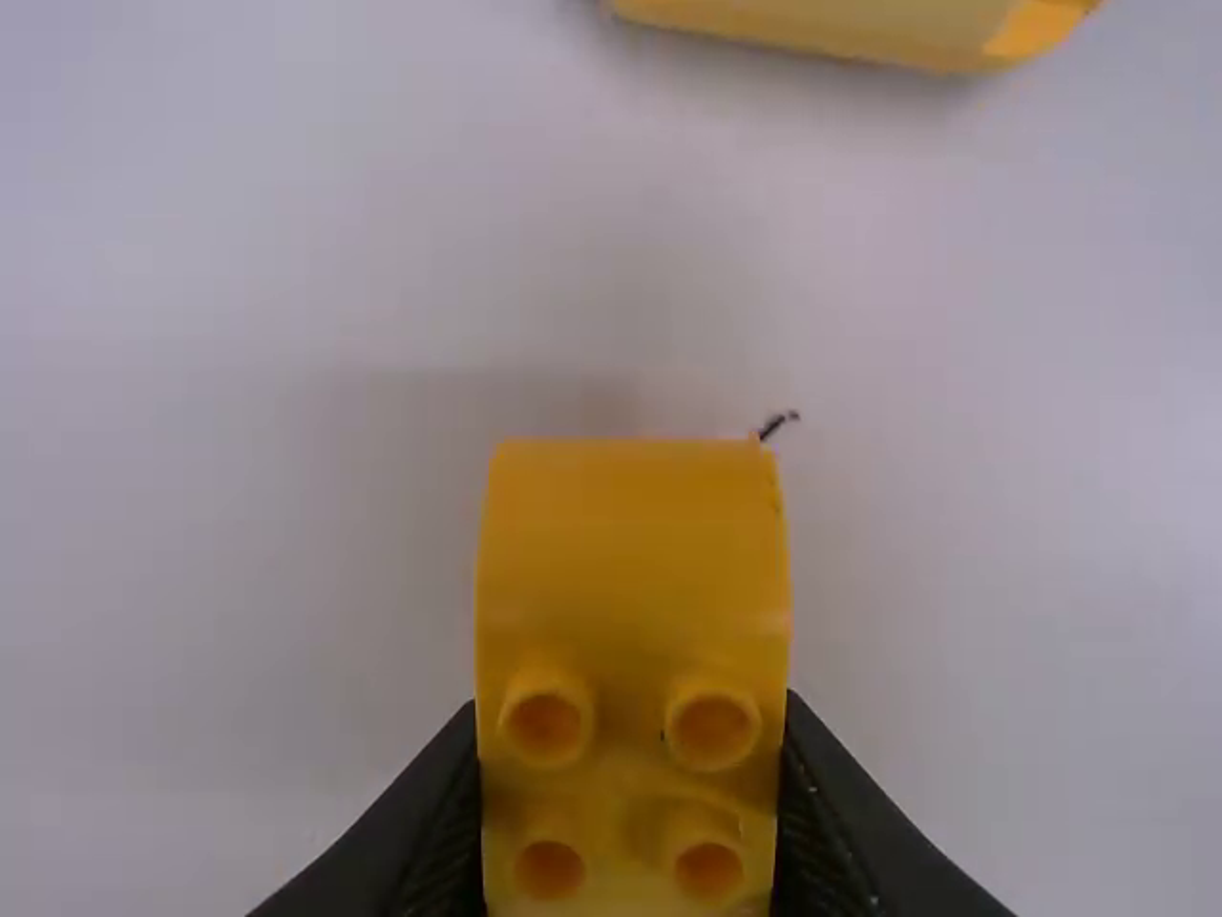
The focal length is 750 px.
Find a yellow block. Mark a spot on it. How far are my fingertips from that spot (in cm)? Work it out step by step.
Where the fingertips would meet: pixel (631, 736), depth ≈ 9.5 cm
Yellow block: pixel (634, 574), depth ≈ 7.3 cm
Ahead = object depth − fingertip depth = 7.3 − 9.5 = -2.2 cm
Right of the fingertips ≈ 0.0 cm
Down from the fingertips ≈ -2.4 cm
Distance = √(ahead² + right² + down²) = √((-2.2)² + 0.0² + (-2.4)²) = 3.3 cm
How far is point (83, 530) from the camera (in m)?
0.112
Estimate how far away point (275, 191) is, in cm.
9.9
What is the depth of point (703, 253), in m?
0.099
